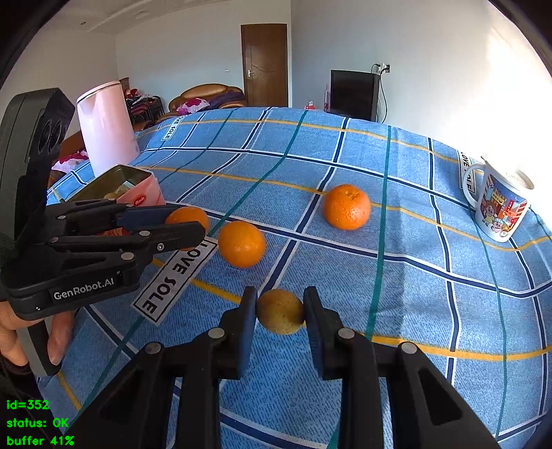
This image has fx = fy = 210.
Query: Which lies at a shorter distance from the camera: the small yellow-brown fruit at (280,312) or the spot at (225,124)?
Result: The small yellow-brown fruit at (280,312).
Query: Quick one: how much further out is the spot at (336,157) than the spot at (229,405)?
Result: About 20.5 centimetres.
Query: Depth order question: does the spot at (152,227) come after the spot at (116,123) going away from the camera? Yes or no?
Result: No.
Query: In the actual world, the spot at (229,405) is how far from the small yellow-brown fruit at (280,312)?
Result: About 6.9 centimetres.
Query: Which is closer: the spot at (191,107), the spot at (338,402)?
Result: The spot at (338,402).
